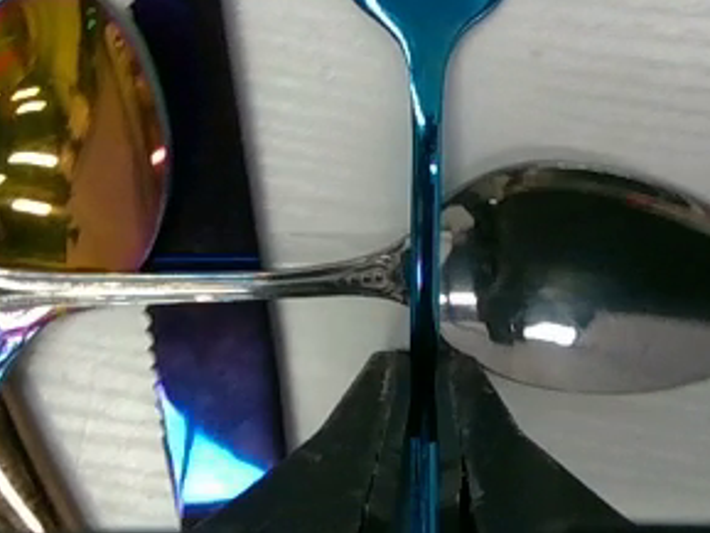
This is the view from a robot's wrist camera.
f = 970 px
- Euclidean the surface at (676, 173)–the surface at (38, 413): 105mm
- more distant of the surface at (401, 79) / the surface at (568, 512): the surface at (401, 79)
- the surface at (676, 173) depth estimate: 138mm
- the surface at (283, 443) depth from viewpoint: 155mm
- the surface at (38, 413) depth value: 157mm
